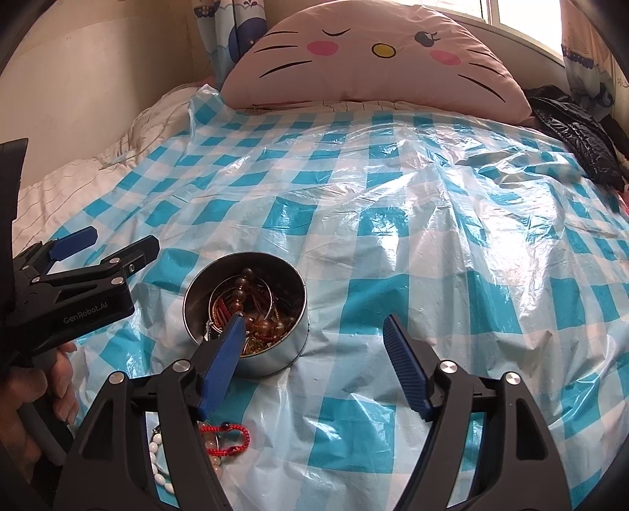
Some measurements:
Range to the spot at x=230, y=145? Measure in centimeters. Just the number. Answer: 55.2
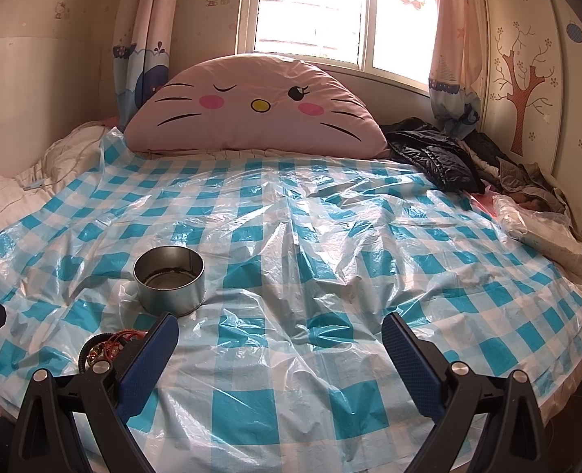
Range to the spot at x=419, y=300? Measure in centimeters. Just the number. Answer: 31.1
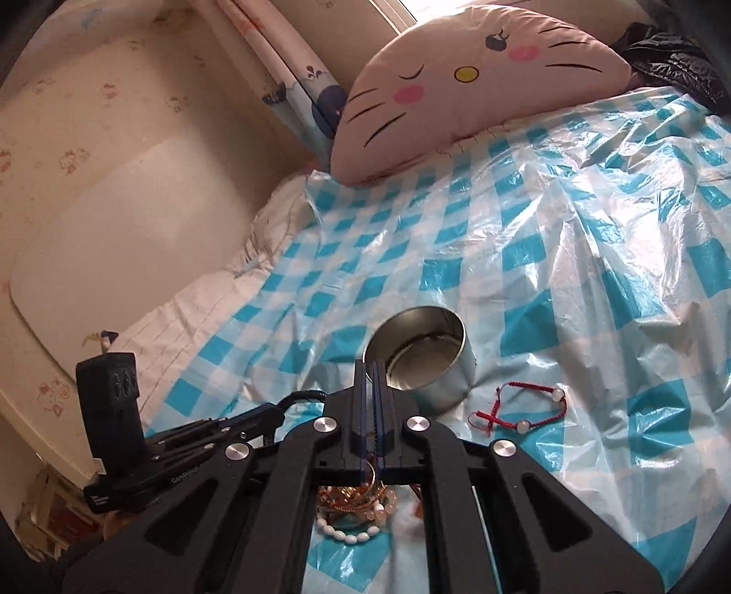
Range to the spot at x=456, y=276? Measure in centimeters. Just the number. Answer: 34.0
